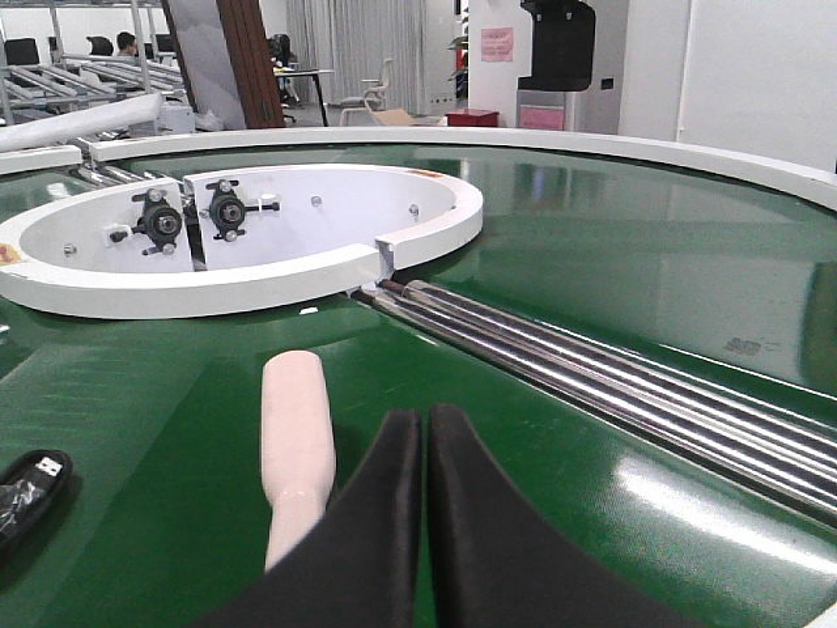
Question: If this image were split down the middle into two tiles, which tile would hold the rollers, right or left?
Answer: right

Question: In the camera view, which side of the rollers, right or left, faces toward the gripper?
Answer: left

